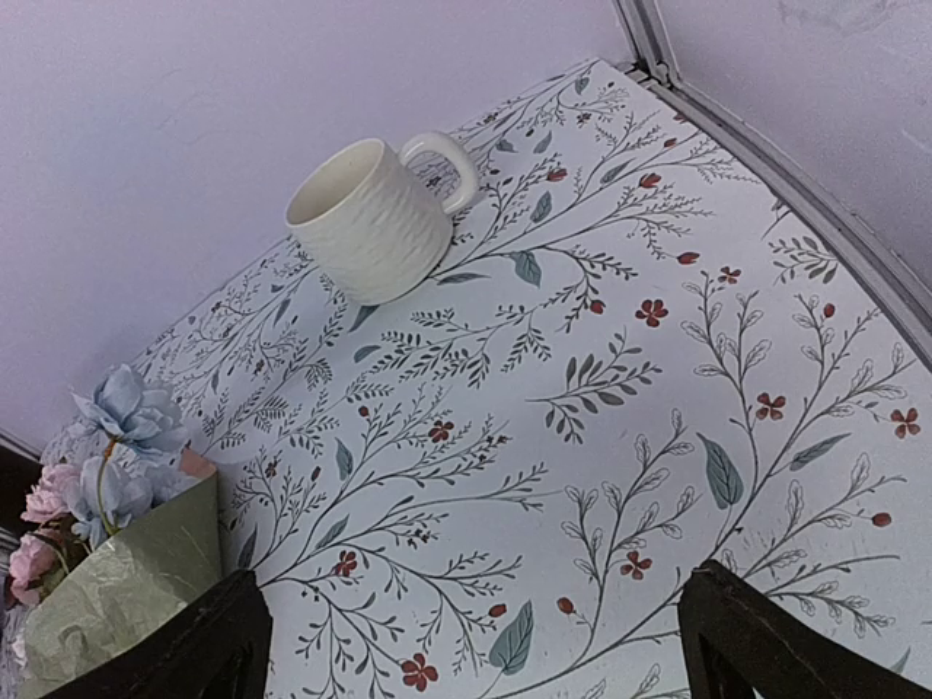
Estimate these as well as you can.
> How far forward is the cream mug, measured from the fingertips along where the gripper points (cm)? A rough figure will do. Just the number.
25
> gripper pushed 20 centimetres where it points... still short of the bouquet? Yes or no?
no
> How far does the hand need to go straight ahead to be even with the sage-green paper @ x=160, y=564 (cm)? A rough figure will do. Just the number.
8
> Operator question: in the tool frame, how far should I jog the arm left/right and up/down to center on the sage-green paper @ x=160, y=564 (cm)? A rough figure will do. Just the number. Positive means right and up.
-16, -11
